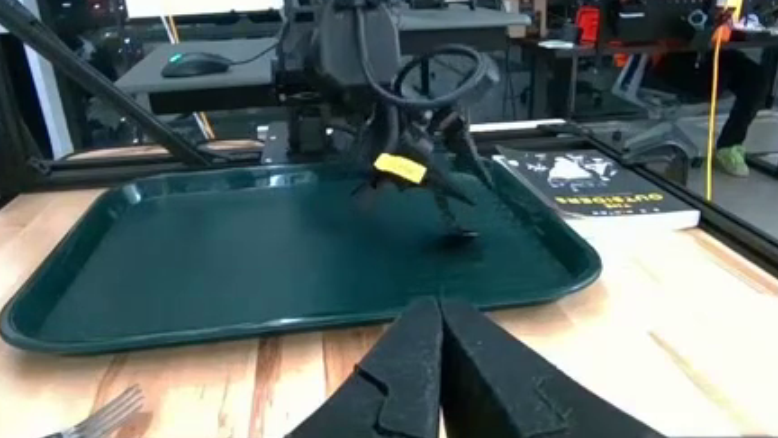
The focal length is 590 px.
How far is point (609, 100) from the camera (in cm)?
343.2
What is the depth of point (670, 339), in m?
0.401
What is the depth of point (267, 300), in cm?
46.1
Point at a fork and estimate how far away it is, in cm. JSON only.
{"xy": [107, 419], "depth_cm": 34.7}
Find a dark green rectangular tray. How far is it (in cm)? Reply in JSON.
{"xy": [238, 253], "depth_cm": 53.4}
